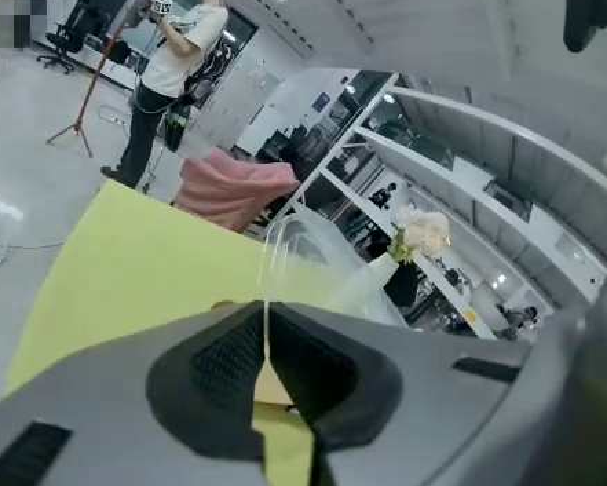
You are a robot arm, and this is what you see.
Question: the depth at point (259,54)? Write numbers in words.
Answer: three hundred six centimetres

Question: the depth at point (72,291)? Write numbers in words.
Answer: fifteen centimetres

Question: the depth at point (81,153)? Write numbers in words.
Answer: ninety-nine centimetres

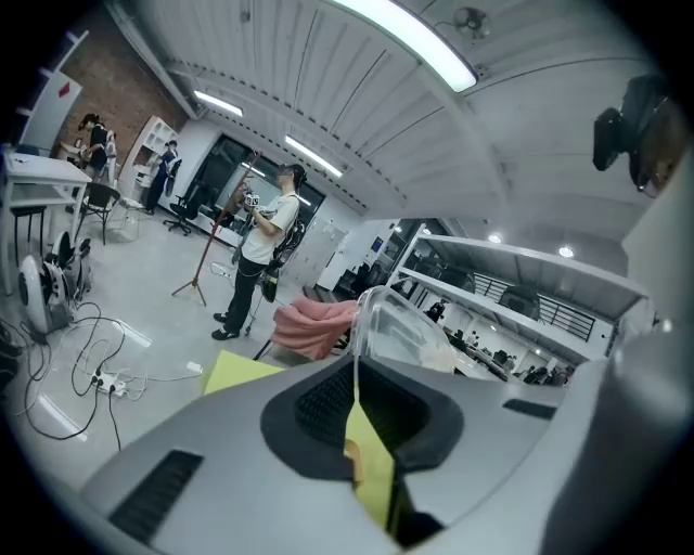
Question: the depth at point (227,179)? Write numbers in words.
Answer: three hundred fifty centimetres

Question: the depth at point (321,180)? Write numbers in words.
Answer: four hundred thirteen centimetres

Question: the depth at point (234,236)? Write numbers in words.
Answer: three hundred seventy-nine centimetres

